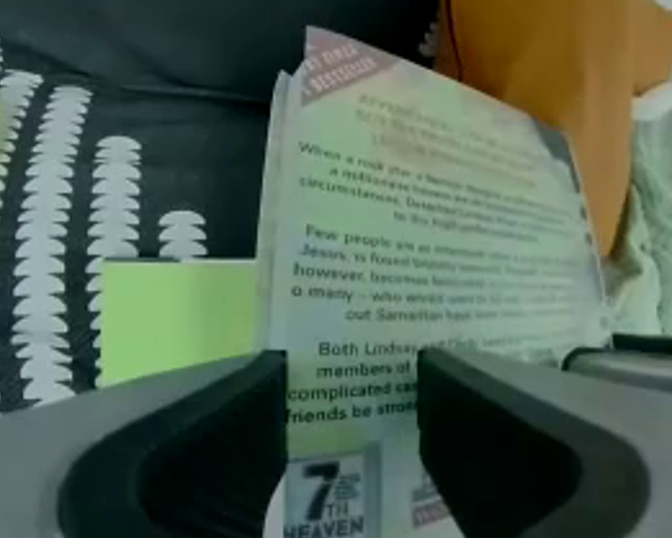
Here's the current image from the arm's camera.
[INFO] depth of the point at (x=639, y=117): 0.53 m
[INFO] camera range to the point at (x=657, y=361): 0.11 m
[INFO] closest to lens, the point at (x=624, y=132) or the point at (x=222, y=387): the point at (x=222, y=387)
